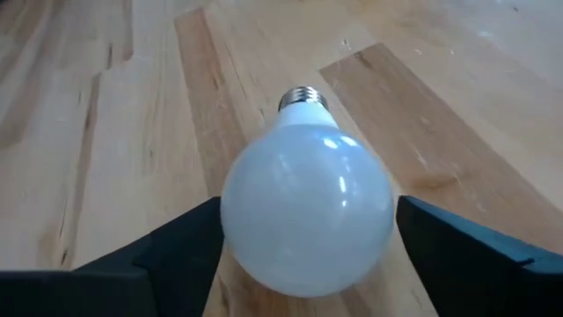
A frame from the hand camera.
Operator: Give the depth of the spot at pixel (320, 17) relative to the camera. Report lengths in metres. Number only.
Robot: 0.212
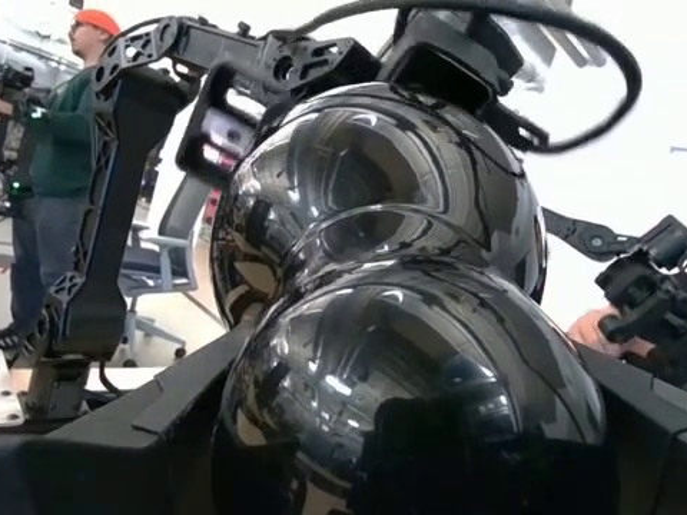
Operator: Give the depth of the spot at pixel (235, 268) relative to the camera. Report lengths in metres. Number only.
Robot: 0.116
